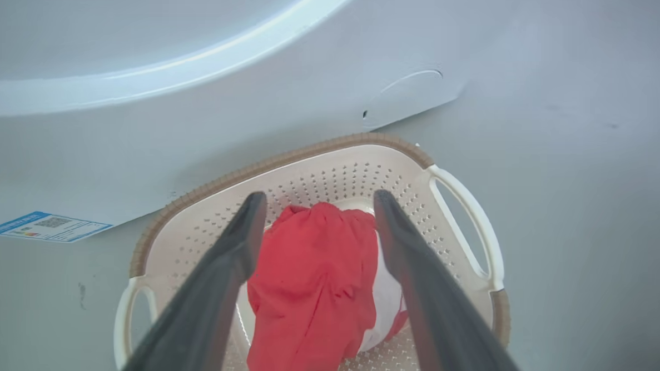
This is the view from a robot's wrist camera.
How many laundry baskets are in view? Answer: One
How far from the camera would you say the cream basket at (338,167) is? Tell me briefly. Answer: Approximately 12.4 inches.
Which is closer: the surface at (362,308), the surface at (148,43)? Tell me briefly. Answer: Closer: the surface at (148,43)
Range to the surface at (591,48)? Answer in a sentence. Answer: The surface at (591,48) sits about 18.3 inches away.
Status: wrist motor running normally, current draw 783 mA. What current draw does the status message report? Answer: 783 mA
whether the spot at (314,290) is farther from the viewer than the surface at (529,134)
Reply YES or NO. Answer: NO
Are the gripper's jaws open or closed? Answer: Open
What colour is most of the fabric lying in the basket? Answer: Most of the fabric is red.
